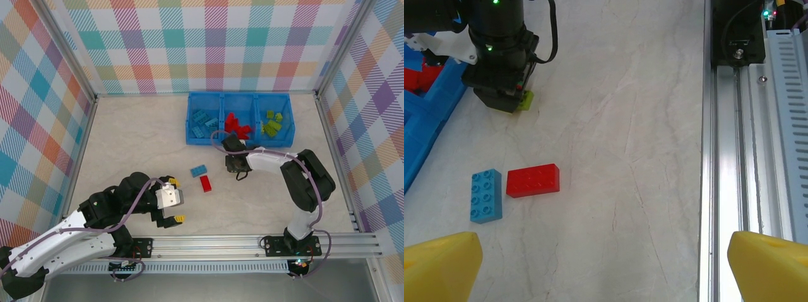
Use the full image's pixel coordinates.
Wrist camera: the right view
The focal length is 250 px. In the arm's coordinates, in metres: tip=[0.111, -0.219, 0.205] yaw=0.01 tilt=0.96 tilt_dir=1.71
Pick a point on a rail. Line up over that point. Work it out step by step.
Rail: at (757, 158)
Spot straight below the gripper: (636, 270)
Error right in the picture ≈ 0.150 m
Error up in the picture ≈ 0.119 m
Picture right, in the arm's axes = (cos(yaw), sin(yaw)) = (cos(0.01), sin(0.01)) = (1.000, 0.010)
Picture up, in the arm's axes = (-sin(yaw), cos(yaw)) = (-0.010, 1.000)
Move = error right * picture right + error up * picture up = 0.150 * (1.000, 0.010) + 0.119 * (-0.010, 1.000) = (0.149, 0.120) m
New position = tip + move = (0.111, -0.219) + (0.149, 0.120) = (0.260, -0.099) m
Length of the move = sqrt(0.149^2 + 0.120^2) = 0.191 m
Lined up already (within 0.02 m)? 0.191 >= 0.02, so no
